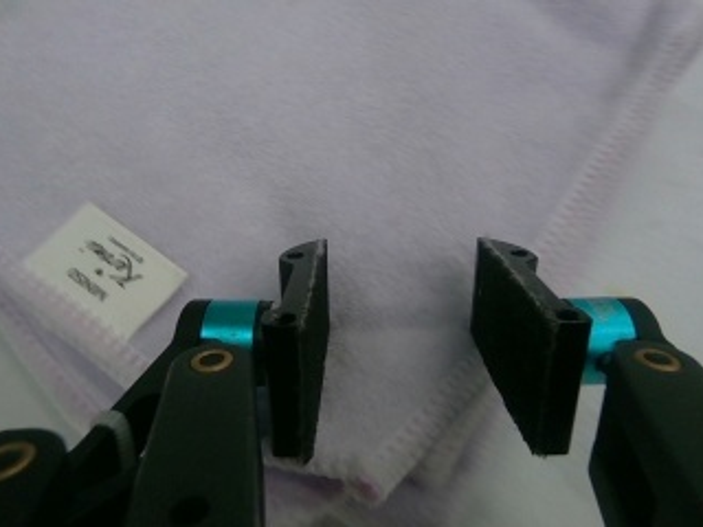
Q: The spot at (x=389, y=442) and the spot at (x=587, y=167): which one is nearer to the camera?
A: the spot at (x=389, y=442)
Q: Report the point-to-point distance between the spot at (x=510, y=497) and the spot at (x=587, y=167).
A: around 4.3 inches
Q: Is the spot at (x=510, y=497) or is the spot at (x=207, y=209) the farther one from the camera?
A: the spot at (x=207, y=209)
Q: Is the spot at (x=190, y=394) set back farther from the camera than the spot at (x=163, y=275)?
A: nope
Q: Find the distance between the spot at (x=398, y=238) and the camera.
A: around 5.4 inches
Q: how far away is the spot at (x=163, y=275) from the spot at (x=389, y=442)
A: around 2.8 inches
